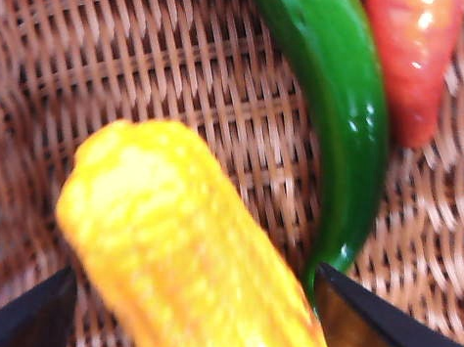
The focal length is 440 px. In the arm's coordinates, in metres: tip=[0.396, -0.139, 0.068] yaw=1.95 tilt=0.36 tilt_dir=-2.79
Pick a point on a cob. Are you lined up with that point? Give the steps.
Cob: at (190, 307)
Where the gripper would land: (200, 277)
Error right in the picture ~ -0.002 m
Error up in the picture ~ -0.003 m
Picture right, in the arm's axes = (cos(yaw), sin(yaw)) = (cos(1.95), sin(1.95)) = (-0.370, 0.929)
Picture up, in the arm's axes = (-sin(yaw), cos(yaw)) = (-0.929, -0.370)
Move = error right * picture right + error up * picture up = -0.002 * (-0.370, 0.929) + (-0.003) * (-0.929, -0.370) = (0.004, -0.001) m
Goal = tip + move = (0.396, -0.139) + (0.004, -0.001) = (0.400, -0.140) m
Distance to move = sqrt(0.004**2 + (-0.001)**2) = 0.004 m
Lined up (within 0.02 m)? 0.004 < 0.02, so yes
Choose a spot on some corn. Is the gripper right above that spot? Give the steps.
Corn: at (195, 273)
Where the gripper would land: (200, 277)
Error right in the picture ~ -0.001 m
Error up in the picture ~ 0.005 m
Picture right, in the arm's axes = (cos(yaw), sin(yaw)) = (cos(1.95), sin(1.95)) = (-0.370, 0.929)
Picture up, in the arm's axes = (-sin(yaw), cos(yaw)) = (-0.929, -0.370)
Move = error right * picture right + error up * picture up = -0.001 * (-0.370, 0.929) + 0.005 * (-0.929, -0.370) = (-0.004, -0.003) m
Goal = tip + move = (0.396, -0.139) + (-0.004, -0.003) = (0.392, -0.142) m
Distance to move = sqrt((-0.004)**2 + (-0.003)**2) = 0.005 m
Lined up (within 0.02 m)? 0.005 < 0.02, so yes
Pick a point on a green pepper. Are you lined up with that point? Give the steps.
Green pepper: at (327, 102)
Where the gripper would land: (200, 277)
Error right in the picture ~ 0.038 m
Error up in the picture ~ 0.050 m
Picture right, in the arm's axes = (cos(yaw), sin(yaw)) = (cos(1.95), sin(1.95)) = (-0.370, 0.929)
Picture up, in the arm's axes = (-sin(yaw), cos(yaw)) = (-0.929, -0.370)
Move = error right * picture right + error up * picture up = 0.038 * (-0.370, 0.929) + 0.050 * (-0.929, -0.370) = (-0.061, 0.017) m
Goal = tip + move = (0.396, -0.139) + (-0.061, 0.017) = (0.335, -0.122) m
Distance to move = sqrt((-0.061)**2 + 0.017**2) = 0.063 m
Lined up (within 0.02 m)? 0.063 >= 0.02, so no
